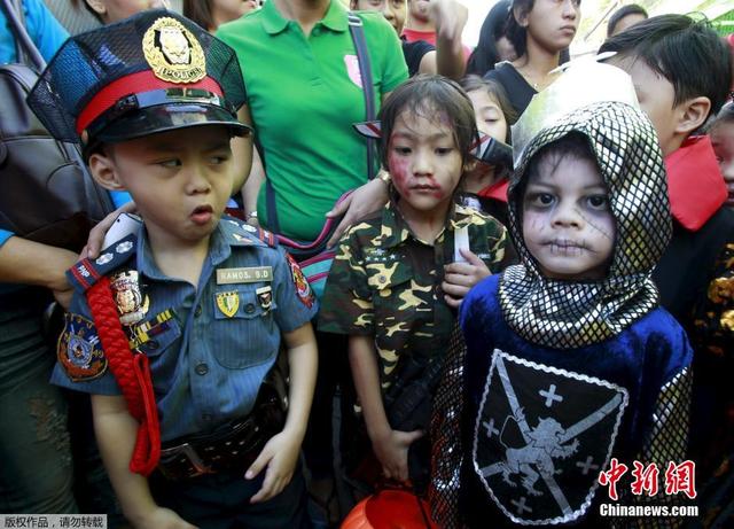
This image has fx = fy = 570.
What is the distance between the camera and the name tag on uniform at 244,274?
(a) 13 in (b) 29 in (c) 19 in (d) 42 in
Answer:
b
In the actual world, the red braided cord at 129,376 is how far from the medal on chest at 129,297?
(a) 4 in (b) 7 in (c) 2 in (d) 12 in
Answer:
a
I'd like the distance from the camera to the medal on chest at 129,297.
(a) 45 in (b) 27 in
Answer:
b
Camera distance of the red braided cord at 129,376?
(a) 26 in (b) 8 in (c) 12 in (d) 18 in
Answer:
a
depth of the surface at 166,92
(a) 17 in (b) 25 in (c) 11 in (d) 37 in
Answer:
b
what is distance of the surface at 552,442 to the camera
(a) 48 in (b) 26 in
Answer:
b
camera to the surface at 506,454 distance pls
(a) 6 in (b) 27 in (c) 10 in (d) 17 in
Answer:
b
